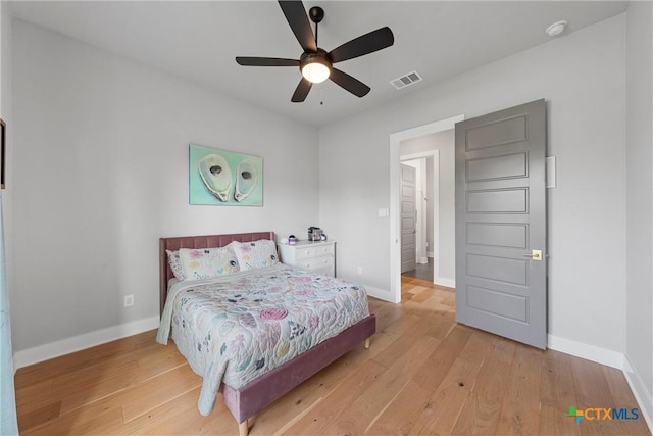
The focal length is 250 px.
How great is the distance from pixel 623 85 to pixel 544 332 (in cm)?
221

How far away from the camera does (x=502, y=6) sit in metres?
1.99

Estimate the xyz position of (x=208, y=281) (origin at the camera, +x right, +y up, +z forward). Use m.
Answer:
(-1.22, -0.65, 2.60)

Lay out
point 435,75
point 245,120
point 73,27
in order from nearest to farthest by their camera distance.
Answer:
1. point 73,27
2. point 435,75
3. point 245,120

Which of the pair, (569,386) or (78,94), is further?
(78,94)

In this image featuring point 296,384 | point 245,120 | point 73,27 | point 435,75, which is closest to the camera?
point 296,384

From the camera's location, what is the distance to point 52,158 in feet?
7.41

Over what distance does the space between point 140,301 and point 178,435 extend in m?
1.74

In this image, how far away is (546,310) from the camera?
2.36 metres

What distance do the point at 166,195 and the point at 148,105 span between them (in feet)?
3.28

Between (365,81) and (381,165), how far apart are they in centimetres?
119

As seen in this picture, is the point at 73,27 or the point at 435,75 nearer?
the point at 73,27

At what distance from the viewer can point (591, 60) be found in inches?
86.2

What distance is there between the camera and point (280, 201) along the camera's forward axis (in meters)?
4.07

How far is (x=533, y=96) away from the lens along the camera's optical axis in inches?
97.3

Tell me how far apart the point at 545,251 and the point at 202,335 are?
2.98 m

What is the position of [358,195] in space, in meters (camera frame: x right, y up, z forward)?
(0.52, 0.36, 4.08)

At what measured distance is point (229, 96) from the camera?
3418 millimetres

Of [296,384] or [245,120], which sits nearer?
[296,384]

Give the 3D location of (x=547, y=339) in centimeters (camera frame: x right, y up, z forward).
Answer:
(212, -117, 241)

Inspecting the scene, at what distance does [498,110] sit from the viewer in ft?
8.73

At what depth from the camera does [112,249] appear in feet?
8.41

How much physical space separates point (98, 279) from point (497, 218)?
13.4 feet
